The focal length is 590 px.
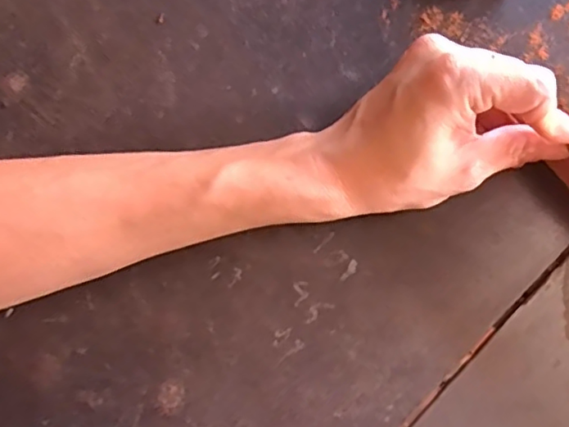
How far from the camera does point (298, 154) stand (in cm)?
30.0

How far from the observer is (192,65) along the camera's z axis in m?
0.365

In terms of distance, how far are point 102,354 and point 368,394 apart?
14.6 centimetres

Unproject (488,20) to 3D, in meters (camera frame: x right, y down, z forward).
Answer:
(0.127, -0.120, 0.347)

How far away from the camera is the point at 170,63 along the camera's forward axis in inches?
14.41

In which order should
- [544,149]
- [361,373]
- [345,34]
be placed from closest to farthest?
[544,149]
[361,373]
[345,34]

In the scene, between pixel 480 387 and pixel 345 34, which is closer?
pixel 480 387

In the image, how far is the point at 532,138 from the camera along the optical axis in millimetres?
290

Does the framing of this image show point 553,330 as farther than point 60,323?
No

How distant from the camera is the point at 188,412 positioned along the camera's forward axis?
33.5 cm

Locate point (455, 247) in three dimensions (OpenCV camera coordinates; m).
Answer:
(0.098, 0.019, 0.330)

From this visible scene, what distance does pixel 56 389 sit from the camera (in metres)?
0.345

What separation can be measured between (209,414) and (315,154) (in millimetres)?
150

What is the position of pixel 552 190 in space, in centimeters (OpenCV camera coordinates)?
(15.8, -1.3, 33.3)

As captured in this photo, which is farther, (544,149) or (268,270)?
(268,270)

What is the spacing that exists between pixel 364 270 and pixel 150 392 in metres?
0.132

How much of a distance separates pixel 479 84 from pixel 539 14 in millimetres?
127

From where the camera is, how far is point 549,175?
0.335 metres

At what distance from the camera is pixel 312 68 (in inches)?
14.10

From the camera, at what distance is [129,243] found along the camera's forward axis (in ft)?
1.009

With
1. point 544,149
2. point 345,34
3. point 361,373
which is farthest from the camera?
point 345,34

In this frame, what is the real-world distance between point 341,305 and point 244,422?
0.079 meters

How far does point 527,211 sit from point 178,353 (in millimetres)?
211
